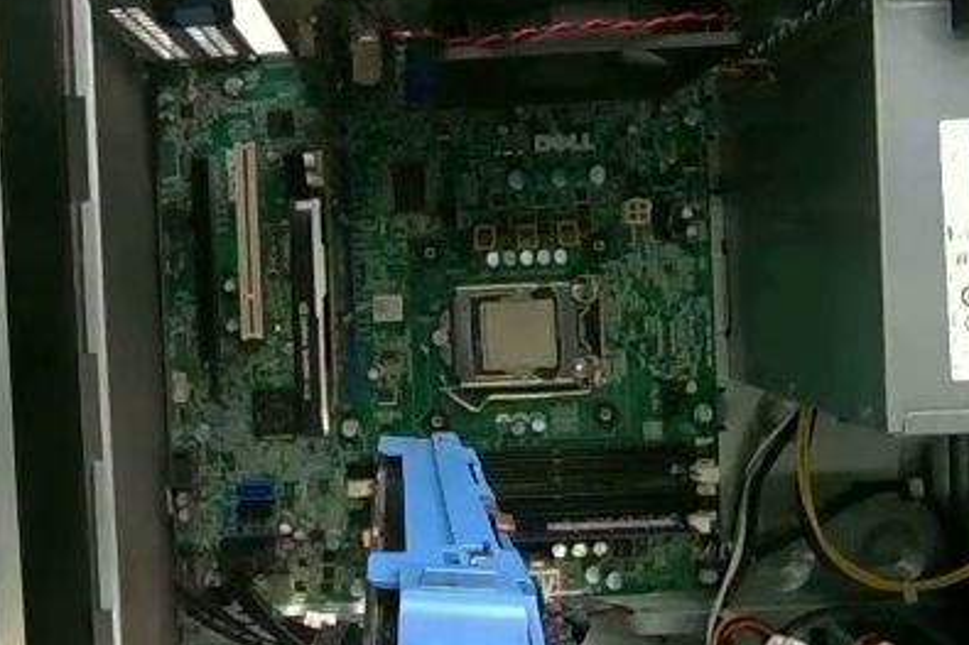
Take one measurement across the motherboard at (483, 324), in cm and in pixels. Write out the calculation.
Actual span: about 24.2 cm
Endpoints: (167, 337), (711, 316)
Apparent span = sqrt((711 - 167)^2 + (337 - 316)^2) = 544 px
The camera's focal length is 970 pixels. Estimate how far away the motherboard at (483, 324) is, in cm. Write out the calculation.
Depth = focal length * actual span / apparent span = 970 * 24.2 / 544 = 43.2 cm
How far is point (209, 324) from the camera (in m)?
0.429
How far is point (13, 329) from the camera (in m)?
0.279
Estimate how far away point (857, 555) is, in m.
0.434
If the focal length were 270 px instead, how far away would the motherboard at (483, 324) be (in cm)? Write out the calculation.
Depth = focal length * actual span / apparent span = 270 * 24.2 / 544 = 12.0 cm
